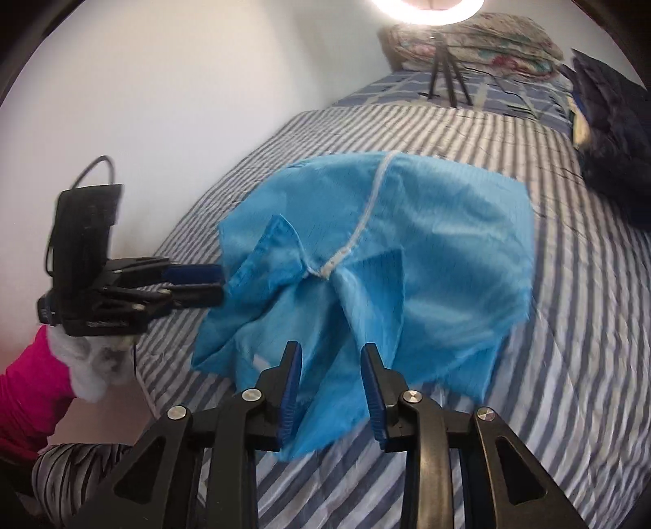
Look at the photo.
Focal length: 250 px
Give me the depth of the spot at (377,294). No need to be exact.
166 mm
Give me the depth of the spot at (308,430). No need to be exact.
137 mm
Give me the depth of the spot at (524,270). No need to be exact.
131 mm
